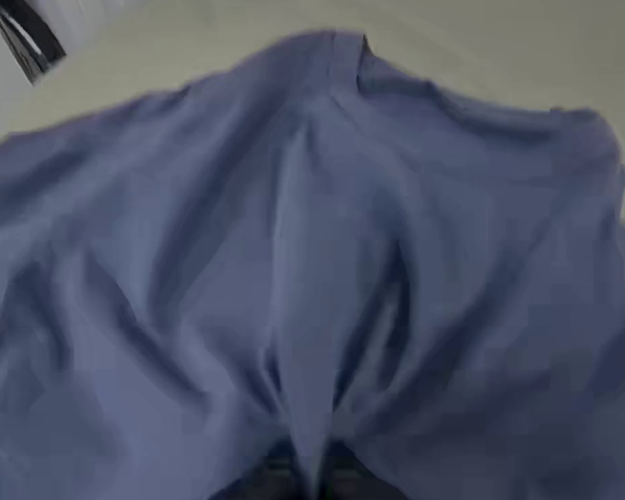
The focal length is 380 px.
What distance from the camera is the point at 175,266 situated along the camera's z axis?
182 millimetres

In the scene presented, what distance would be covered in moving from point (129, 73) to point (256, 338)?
26.8 cm

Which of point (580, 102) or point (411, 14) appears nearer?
point (580, 102)

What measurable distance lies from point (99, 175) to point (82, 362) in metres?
0.113

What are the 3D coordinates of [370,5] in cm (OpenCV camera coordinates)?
(5.1, -22.1, 30.0)

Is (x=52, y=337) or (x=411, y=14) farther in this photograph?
(x=411, y=14)

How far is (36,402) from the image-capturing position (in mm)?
165

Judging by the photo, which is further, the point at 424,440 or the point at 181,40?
the point at 181,40

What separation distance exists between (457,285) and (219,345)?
112 millimetres

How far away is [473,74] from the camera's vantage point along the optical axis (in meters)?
0.218

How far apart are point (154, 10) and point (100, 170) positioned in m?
0.314

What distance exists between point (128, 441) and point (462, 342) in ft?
0.548

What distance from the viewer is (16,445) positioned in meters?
0.155

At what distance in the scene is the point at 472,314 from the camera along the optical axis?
0.544 ft

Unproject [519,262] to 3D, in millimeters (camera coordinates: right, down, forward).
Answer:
(103, 4, 175)

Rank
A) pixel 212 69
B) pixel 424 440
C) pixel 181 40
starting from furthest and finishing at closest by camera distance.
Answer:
pixel 181 40, pixel 212 69, pixel 424 440

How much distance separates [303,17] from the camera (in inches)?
11.69

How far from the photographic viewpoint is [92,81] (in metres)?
0.303

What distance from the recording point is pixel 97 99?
0.910ft

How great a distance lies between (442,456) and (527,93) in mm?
211

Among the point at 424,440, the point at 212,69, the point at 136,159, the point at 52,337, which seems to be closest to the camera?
the point at 424,440

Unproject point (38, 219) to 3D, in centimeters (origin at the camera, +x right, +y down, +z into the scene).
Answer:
(-17.4, -2.3, 20.6)

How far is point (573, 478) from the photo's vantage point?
13.6cm
